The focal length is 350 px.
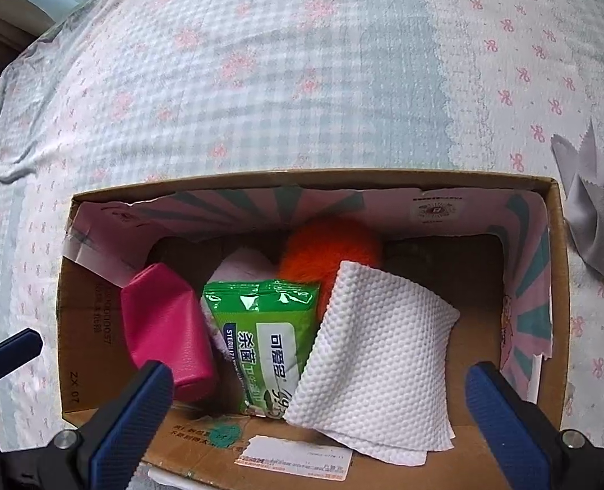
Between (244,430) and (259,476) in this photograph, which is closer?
(259,476)

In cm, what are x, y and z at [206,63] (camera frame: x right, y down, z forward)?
(-10.9, -20.7, 34.3)

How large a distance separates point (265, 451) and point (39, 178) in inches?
20.58

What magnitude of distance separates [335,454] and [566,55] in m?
0.395

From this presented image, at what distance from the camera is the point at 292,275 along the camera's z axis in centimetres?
20.7

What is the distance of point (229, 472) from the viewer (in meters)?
0.161

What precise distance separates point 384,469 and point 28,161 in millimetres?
658

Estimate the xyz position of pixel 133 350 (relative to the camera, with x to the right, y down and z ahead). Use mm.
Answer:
(-127, 77, 228)

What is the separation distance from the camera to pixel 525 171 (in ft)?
0.740

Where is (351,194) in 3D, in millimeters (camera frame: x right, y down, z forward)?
(25, -26, 172)

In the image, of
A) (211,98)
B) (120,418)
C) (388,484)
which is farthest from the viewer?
(211,98)

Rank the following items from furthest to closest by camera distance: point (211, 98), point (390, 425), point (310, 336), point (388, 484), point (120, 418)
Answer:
point (211, 98), point (310, 336), point (390, 425), point (388, 484), point (120, 418)

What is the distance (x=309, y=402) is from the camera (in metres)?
0.175

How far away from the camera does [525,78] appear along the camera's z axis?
23.3 centimetres

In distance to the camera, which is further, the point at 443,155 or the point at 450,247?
the point at 443,155

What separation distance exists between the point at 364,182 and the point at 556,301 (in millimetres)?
110

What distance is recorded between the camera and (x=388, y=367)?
0.183 meters

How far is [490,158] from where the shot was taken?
236 millimetres

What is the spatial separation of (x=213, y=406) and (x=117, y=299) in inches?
4.79

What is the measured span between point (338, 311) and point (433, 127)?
6.82 inches

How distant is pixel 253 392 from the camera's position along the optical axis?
211 millimetres

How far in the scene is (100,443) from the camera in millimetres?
66

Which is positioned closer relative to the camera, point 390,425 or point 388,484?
point 388,484
